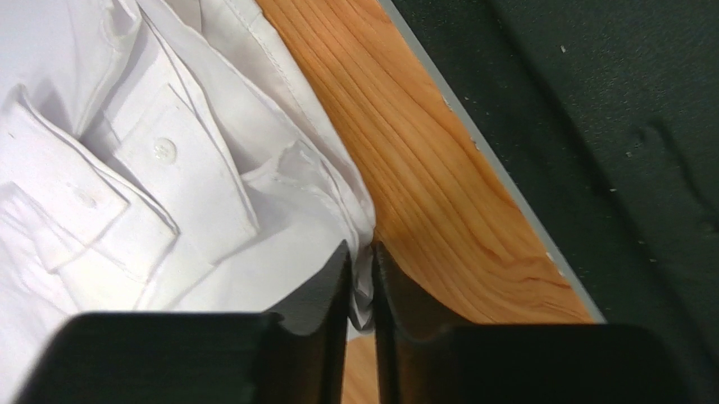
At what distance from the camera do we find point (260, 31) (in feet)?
0.431

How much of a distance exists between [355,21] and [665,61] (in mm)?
88

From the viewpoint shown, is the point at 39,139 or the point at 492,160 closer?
the point at 492,160

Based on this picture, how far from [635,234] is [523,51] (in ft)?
0.218

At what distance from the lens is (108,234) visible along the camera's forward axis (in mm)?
189

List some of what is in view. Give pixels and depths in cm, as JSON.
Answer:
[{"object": "dark mat", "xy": [608, 126], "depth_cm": 10.4}]

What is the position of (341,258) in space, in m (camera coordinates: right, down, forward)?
(-0.008, 0.018, 0.123)

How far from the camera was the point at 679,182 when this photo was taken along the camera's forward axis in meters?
0.102

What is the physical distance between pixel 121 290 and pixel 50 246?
0.161 ft

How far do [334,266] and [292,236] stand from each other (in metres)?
0.052

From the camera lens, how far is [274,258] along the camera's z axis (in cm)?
16.9

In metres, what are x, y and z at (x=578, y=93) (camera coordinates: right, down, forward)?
(0.062, -0.032, 0.104)

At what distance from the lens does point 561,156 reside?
114 millimetres

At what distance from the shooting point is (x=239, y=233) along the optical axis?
163mm

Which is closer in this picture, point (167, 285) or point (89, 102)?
point (89, 102)

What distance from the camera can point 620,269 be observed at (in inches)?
4.73

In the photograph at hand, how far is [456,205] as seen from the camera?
0.133 meters

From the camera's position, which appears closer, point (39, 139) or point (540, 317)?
point (540, 317)
